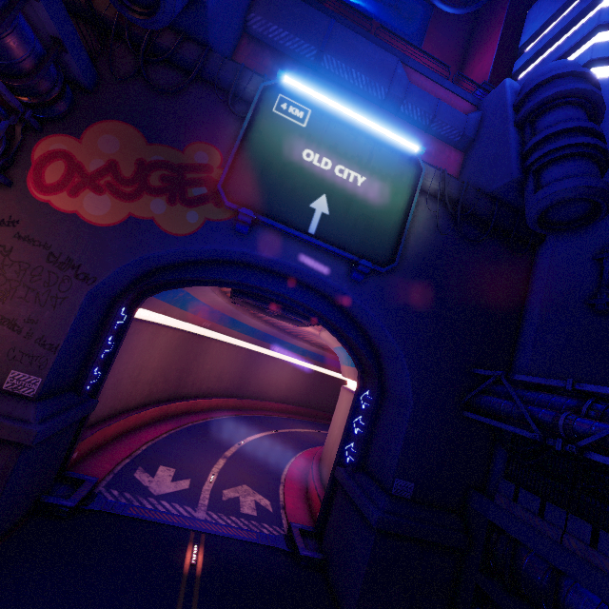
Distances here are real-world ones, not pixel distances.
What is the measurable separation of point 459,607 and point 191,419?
23.7 m

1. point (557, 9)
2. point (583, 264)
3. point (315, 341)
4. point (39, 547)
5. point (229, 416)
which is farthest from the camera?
point (315, 341)

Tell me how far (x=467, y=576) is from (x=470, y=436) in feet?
17.0

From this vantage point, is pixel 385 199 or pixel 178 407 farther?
pixel 178 407

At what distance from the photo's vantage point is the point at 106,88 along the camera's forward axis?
1125cm

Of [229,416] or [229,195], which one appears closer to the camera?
[229,195]

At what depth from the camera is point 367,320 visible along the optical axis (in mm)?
13891

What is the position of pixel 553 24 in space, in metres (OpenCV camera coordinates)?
(17.62, -19.84, 21.56)

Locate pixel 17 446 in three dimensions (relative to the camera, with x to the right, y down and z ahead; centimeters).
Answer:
(-872, 432, 925)

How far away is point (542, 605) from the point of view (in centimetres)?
992

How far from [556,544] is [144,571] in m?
13.8

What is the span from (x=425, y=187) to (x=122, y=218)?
12781mm

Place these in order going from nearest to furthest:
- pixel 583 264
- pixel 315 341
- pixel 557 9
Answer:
pixel 583 264
pixel 557 9
pixel 315 341

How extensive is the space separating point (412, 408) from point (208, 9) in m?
16.9

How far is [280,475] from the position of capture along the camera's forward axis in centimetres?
2311

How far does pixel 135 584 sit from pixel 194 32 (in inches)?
774

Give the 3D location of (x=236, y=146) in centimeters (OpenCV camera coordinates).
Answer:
(-256, -595, 1144)

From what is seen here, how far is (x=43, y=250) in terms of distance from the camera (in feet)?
33.7

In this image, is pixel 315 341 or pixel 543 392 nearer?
pixel 543 392

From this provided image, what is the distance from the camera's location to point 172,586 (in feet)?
34.3

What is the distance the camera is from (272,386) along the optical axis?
45.4 m

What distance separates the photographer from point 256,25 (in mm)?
14805

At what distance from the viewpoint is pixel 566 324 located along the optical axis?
13555mm
